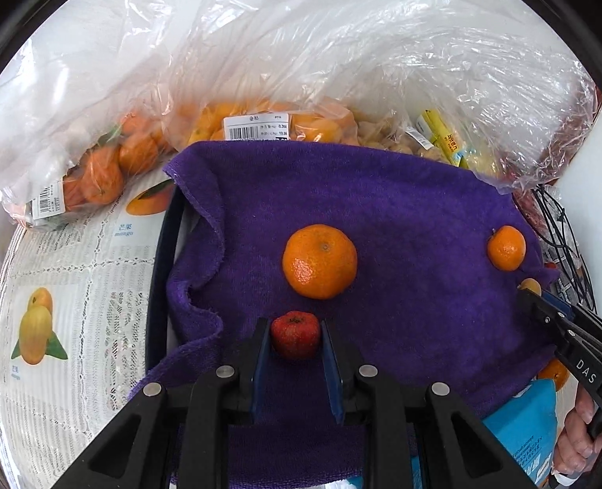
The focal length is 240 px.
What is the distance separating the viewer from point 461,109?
14.6cm

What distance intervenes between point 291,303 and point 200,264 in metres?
0.06

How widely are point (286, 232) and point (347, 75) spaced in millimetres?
126

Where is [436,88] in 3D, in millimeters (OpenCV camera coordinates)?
(108, -127, 142)

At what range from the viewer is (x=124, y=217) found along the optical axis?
15.5 centimetres

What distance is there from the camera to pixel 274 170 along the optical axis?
17.7 centimetres

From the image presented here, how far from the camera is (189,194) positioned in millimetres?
137

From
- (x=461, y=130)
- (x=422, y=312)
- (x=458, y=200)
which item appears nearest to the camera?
(x=422, y=312)

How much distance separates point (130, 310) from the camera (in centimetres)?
11.8

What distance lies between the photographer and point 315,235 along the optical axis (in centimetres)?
12.7

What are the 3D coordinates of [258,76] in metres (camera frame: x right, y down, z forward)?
(-0.029, -0.120, 0.140)

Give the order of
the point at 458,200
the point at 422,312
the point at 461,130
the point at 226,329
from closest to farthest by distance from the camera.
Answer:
the point at 226,329 → the point at 422,312 → the point at 461,130 → the point at 458,200

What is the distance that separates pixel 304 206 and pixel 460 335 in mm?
150

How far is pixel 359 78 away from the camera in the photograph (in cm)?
14.7

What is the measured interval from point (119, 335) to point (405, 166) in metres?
0.25

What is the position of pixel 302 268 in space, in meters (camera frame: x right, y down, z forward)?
(0.001, 0.012, 0.121)

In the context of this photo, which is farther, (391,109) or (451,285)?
(391,109)

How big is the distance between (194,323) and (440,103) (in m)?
0.24

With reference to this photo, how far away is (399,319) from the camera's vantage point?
0.14 meters

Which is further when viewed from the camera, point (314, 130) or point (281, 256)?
point (314, 130)

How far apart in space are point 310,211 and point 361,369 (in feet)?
0.40

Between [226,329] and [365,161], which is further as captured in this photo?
[365,161]

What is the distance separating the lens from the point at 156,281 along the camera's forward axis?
3.96 inches
